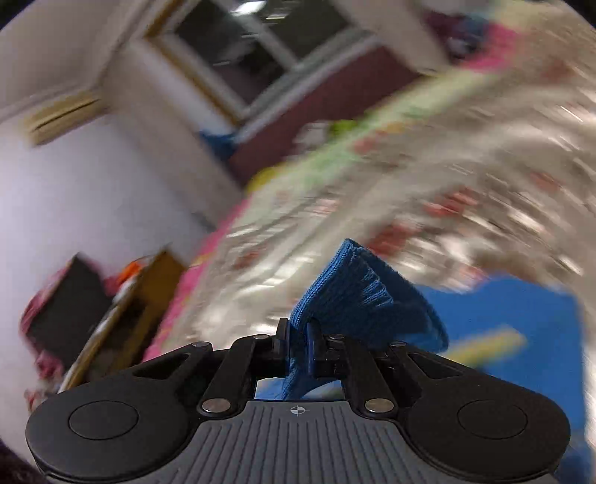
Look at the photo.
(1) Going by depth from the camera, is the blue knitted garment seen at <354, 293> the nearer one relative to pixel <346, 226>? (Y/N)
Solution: Y.
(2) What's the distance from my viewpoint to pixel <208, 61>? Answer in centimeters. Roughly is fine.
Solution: 203 cm.
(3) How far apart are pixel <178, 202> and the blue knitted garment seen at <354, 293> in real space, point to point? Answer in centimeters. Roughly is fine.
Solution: 250 cm.
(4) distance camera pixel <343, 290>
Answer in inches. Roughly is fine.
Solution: 5 in.
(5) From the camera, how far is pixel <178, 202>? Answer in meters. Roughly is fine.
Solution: 2.31 m.
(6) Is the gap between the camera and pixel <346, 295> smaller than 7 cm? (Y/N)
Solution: N.
